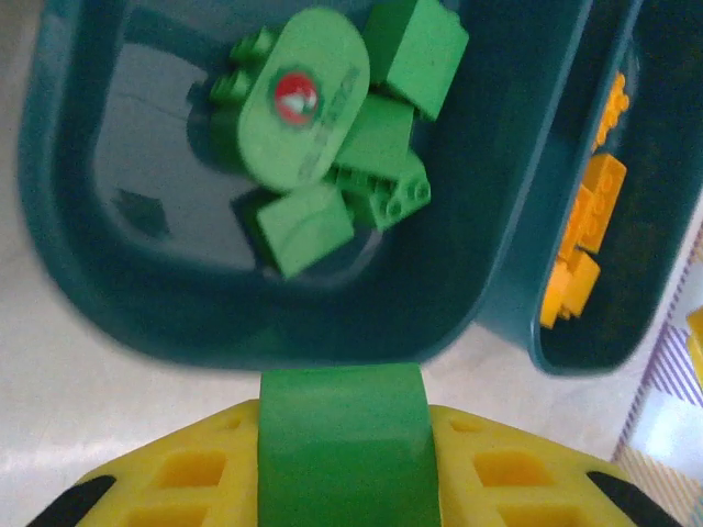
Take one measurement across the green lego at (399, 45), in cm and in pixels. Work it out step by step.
Physical size ≈ 4.2 cm
Endpoints: (363, 31), (456, 69)
Apparent size = √((456 - 363)² + (69 - 31)²) = 100 px
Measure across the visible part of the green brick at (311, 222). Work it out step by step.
Physical size ≈ 3.8 cm
Endpoints: (267, 247), (345, 205)
Apparent size = √((345 - 267)² + (247 - 205)²) = 89 px
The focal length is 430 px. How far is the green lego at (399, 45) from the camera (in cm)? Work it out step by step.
Distance from the camera = focal length × physical size / apparent size = 430 × 4.2 / 100 = 18.1 cm
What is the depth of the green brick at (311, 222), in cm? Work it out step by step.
Distance from the camera = focal length × physical size / apparent size = 430 × 3.8 / 89 = 18.4 cm
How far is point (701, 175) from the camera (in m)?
0.265
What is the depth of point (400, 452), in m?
0.071
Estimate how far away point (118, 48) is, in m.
0.139
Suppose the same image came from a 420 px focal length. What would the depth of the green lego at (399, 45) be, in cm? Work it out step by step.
Distance from the camera = focal length × physical size / apparent size = 420 × 4.2 / 100 = 17.6 cm
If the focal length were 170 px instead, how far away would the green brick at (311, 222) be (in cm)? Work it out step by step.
Distance from the camera = focal length × physical size / apparent size = 170 × 3.8 / 89 = 7.3 cm
